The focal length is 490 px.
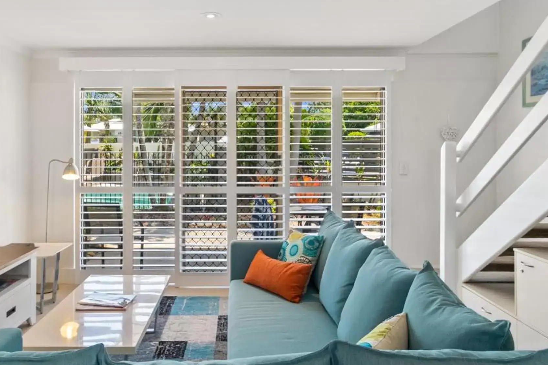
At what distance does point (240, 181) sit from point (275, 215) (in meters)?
0.48

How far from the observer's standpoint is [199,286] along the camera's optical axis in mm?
4865

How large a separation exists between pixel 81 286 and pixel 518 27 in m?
4.40

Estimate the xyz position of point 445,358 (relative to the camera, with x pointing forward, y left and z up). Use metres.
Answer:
(1.16, -0.37, -0.38)

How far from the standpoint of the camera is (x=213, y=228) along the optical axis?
488cm

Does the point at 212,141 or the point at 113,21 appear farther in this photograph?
the point at 212,141

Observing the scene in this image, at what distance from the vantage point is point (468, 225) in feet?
17.5

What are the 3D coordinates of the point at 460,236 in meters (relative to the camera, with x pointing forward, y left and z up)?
(5.45, -1.92, -0.55)

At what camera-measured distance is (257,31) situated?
4.05 m

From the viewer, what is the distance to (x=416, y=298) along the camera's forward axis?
1.73 metres

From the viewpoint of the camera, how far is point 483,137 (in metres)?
5.14

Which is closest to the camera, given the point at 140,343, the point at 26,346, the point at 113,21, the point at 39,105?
the point at 26,346

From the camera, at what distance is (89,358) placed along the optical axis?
1.05 m

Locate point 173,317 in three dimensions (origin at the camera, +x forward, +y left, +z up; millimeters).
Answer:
(3888, 802, -1068)

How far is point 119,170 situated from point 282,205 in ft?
5.46

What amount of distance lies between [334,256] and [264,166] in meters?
2.14

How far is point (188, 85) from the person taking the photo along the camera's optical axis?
4761 mm

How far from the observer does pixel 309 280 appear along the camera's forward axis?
3251mm

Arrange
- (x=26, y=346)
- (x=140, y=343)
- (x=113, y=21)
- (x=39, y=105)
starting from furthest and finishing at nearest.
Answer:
(x=39, y=105) → (x=113, y=21) → (x=140, y=343) → (x=26, y=346)

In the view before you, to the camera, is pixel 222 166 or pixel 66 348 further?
pixel 222 166

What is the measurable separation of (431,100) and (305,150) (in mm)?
1361

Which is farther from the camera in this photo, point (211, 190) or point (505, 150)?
point (211, 190)

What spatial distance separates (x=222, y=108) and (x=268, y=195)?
97cm
